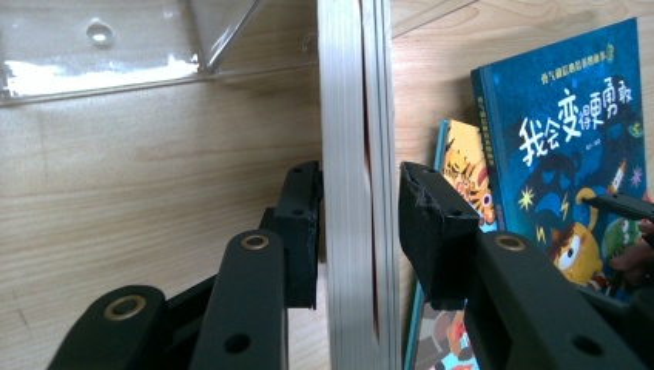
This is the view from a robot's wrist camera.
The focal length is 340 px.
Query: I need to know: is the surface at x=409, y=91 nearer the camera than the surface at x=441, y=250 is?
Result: no
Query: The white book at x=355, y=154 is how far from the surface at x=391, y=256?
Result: 3.0 cm
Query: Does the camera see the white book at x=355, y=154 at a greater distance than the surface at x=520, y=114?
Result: no
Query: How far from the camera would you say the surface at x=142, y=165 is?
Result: 15.3 cm
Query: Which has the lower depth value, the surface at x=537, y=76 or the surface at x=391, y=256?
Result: the surface at x=391, y=256
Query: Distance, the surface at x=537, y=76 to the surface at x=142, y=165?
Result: 26.3 cm
